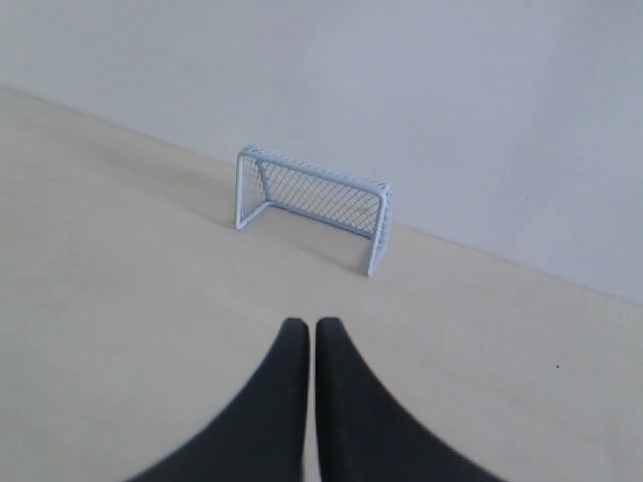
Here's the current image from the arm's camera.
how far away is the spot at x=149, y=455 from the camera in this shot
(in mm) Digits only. 408
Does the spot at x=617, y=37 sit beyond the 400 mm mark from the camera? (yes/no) Yes
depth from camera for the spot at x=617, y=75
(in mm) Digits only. 549
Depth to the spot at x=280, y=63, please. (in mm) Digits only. 731
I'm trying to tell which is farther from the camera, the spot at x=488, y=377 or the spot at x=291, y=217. spot at x=291, y=217
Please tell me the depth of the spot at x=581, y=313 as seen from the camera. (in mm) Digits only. 625
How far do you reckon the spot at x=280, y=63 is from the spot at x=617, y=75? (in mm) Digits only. 431
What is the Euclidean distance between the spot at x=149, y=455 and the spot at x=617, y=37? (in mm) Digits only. 613
